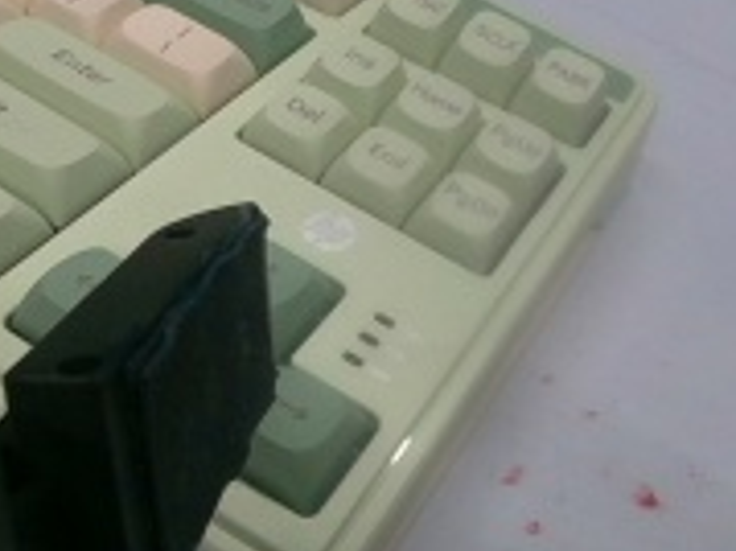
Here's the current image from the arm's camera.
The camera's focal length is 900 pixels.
Measured from the camera, the closer of the spot at pixel column 631, row 182 and the spot at pixel column 499, row 154 is the spot at pixel column 499, row 154.
The estimated depth of the spot at pixel column 248, row 67 from the camera is 7.6 inches.
Along the camera's viewing axis, the spot at pixel column 306, row 224 is 6.7 inches out.
From the lens, the spot at pixel column 495, row 26 is about 7.9 inches away.
